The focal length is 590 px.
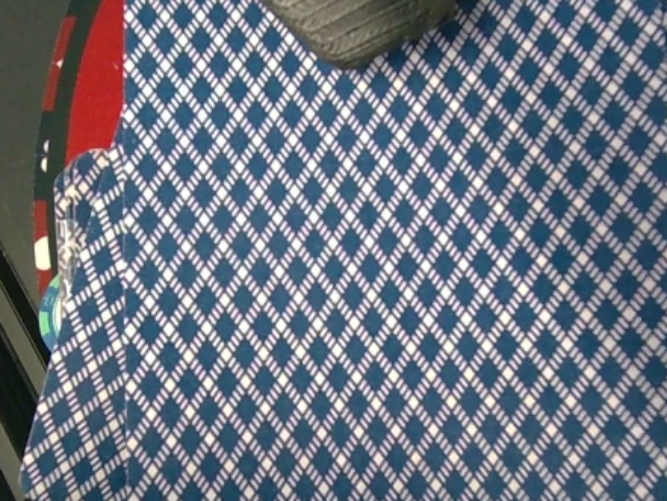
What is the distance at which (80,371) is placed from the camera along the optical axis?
0.068m

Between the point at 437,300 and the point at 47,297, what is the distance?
0.624 feet

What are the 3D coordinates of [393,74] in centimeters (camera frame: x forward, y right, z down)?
(6.9, 0.7, -2.0)

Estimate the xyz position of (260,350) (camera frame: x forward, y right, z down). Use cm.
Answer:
(6.7, -0.8, 1.1)

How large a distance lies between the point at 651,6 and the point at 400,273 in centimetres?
3.8

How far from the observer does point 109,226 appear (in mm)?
69

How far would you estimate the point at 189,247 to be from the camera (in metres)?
0.068

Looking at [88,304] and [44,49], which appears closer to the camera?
[88,304]

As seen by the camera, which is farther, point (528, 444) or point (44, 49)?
point (44, 49)

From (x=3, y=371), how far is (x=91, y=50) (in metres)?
0.143

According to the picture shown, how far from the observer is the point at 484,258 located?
67 millimetres

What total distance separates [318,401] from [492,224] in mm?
28

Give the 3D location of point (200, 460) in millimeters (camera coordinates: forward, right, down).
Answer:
(67, -15, 24)

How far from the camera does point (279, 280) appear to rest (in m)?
0.068

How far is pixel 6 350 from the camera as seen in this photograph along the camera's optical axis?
0.777ft

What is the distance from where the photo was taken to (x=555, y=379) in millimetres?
66

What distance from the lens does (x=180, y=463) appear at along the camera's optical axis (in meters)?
0.067

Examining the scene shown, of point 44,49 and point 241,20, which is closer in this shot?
point 241,20

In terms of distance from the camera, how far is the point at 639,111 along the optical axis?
0.216 feet
